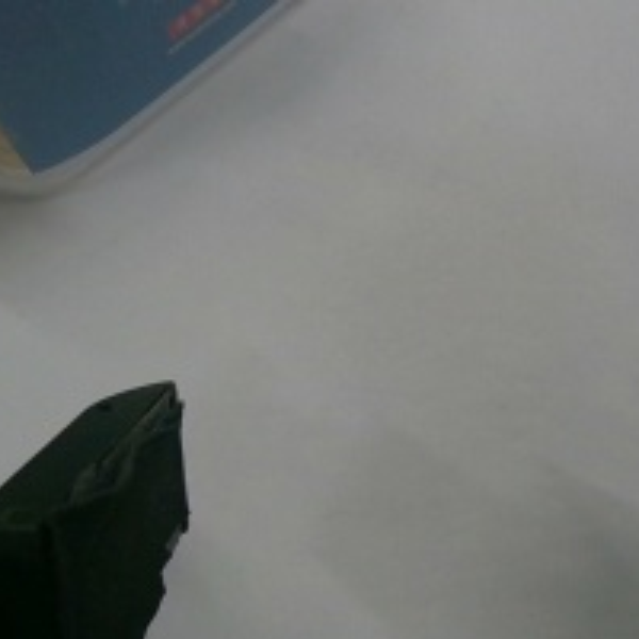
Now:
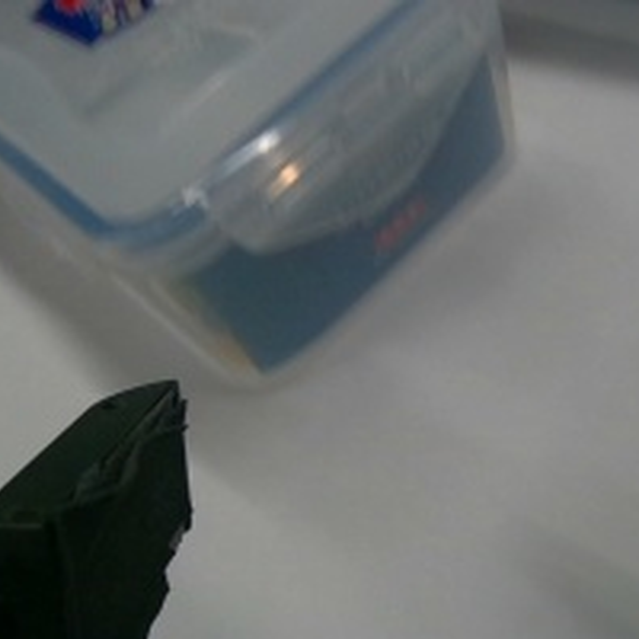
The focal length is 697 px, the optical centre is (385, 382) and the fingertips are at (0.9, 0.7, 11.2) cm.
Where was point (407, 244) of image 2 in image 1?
[208, 41]
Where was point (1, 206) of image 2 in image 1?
out of view
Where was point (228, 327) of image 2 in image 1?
out of view
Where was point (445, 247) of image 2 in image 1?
[255, 55]
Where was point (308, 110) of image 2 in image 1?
out of view
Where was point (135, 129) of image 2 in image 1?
out of view
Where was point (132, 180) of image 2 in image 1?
out of view
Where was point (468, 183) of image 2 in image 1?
out of view
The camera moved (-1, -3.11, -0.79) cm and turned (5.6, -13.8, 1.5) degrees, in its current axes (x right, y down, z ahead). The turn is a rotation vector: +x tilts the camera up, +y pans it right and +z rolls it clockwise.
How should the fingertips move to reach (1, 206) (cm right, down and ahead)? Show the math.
In image 1: out of view, so can't triangulate
Depth: about 28.4 cm
Right of the camera: about -15.8 cm
Down from the camera: about -7.3 cm
Offset = (right, down, depth) - fingertips = (-15.8, -7.3, 28.4) - (0.9, 0.7, 11.2) = (-16.7, -8.0, 17.2) cm
If I closed now, would that point be between the fingertips? no
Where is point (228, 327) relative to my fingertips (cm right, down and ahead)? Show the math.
In image 1: out of view, so can't triangulate
Depth: about 16.8 cm
Right of the camera = (x - centre x) * depth / focal length = (228 - 385) * 16.8 / 697 = -3.8 cm
Down from the camera = (y - centre y) * depth / focal length = (327 - 382) * 16.8 / 697 = -1.3 cm
Offset = (right, down, depth) - fingertips = (-3.8, -1.3, 16.8) - (0.9, 0.7, 11.2) = (-4.7, -2.0, 5.6) cm
If I closed now, would that point be between the fingertips? no
